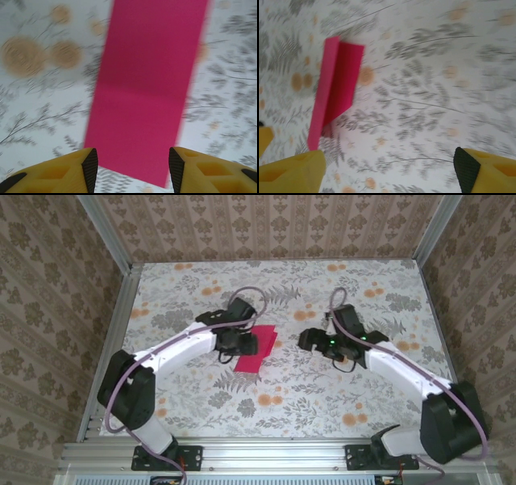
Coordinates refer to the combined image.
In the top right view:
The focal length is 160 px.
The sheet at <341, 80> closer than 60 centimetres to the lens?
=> Yes
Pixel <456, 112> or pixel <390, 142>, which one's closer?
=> Pixel <456, 112>
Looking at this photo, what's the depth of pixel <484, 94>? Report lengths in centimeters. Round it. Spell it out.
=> Sixteen centimetres
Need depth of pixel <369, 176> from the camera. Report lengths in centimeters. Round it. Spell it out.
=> Twenty-four centimetres
